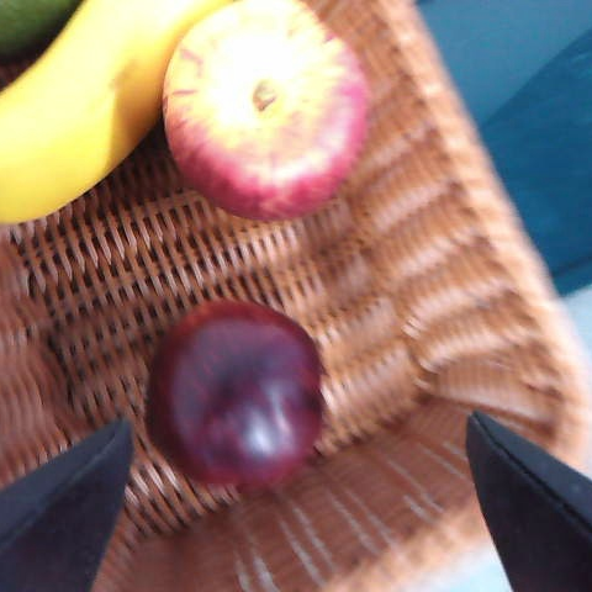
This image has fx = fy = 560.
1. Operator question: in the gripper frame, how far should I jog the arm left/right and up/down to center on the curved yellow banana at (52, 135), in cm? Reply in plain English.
The in-plane displacement from the gripper axis to the curved yellow banana at (52, 135) amounts to 7.8 cm to the left and 5.7 cm up.
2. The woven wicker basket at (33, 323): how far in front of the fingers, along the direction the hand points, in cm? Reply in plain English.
To be level with the woven wicker basket at (33, 323), the gripper must still advance 8.3 cm.
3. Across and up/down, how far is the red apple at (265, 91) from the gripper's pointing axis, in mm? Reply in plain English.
Aligning the claw with the red apple at (265, 91) in the gripper's frame takes 12 mm to the left and 70 mm up.
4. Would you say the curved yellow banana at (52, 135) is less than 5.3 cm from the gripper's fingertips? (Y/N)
N
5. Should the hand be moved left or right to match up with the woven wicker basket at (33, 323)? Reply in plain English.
To line up with the woven wicker basket at (33, 323), the gripper must shift left.
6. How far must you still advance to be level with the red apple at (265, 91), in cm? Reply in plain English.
The gripper's remaining advance to be level with the red apple at (265, 91) is 7.7 cm.
